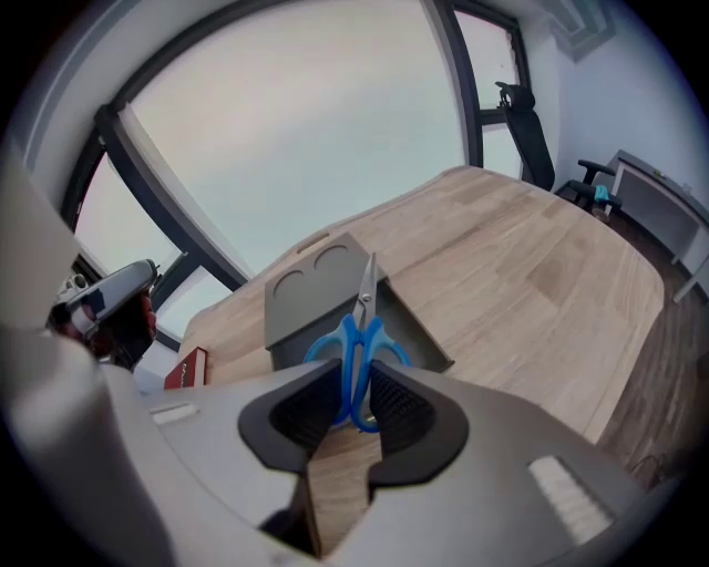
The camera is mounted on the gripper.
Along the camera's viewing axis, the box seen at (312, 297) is 29.2 centimeters out.
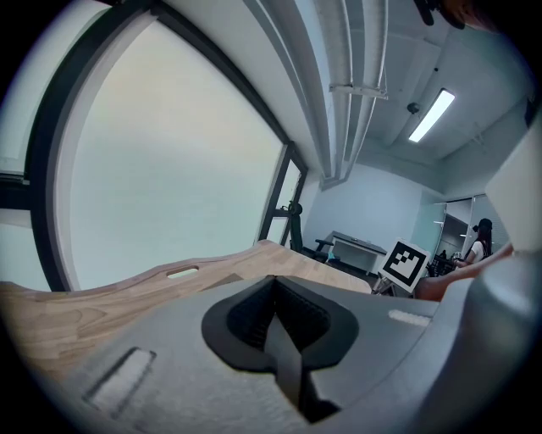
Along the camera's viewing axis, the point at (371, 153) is 252.3 centimeters out.
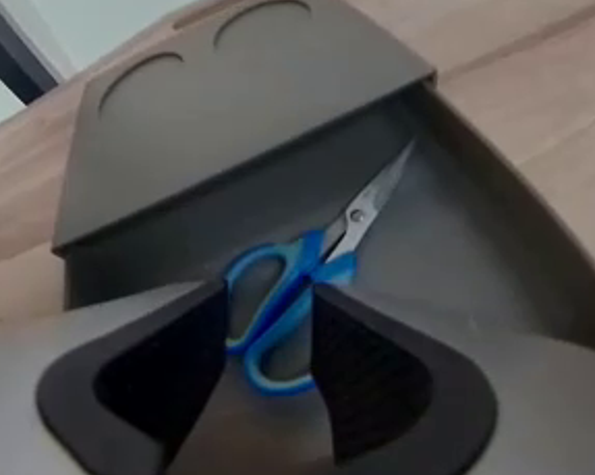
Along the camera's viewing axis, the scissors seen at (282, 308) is 16.1 centimeters out.
